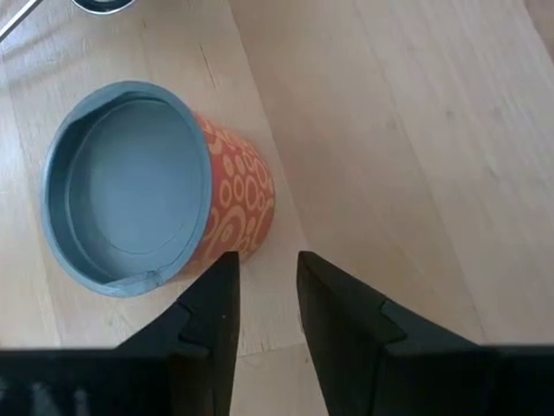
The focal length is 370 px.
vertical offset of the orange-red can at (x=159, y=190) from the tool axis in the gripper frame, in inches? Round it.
Up 1 in.

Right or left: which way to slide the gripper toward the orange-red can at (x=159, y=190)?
Left.

